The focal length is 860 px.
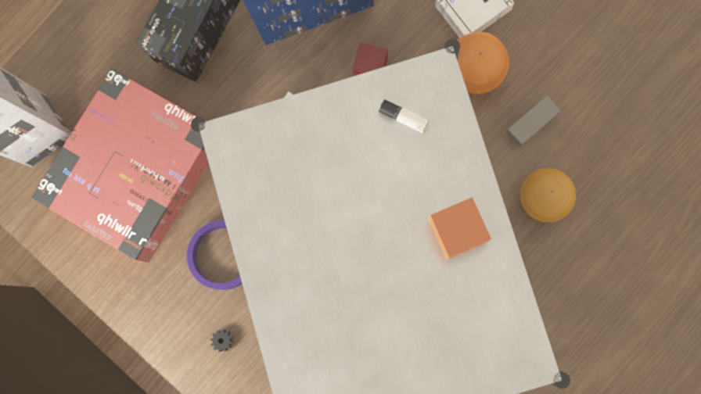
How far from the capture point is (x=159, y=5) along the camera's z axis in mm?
1121

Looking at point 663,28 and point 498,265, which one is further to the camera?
point 663,28

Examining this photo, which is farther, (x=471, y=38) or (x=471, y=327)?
(x=471, y=38)

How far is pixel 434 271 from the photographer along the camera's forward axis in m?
0.85

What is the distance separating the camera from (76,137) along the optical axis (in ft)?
3.73

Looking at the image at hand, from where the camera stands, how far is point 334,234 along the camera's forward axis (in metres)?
0.86

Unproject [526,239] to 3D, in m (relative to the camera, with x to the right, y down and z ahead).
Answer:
(0.234, 0.057, 1.145)

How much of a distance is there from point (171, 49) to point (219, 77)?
103mm

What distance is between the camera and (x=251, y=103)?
1.19 meters

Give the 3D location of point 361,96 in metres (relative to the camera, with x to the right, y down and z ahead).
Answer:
(0.012, -0.103, 0.882)

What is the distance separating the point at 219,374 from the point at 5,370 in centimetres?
48.9

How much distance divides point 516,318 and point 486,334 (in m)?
0.03

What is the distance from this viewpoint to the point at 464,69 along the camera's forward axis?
3.649 ft

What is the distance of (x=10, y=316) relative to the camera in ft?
5.45

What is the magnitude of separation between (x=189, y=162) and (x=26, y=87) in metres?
0.24

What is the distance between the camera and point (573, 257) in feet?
3.73

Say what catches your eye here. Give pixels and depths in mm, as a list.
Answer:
- block (533, 121): 1143 mm
- gear (217, 340): 1135 mm
- battery (403, 116): 862 mm
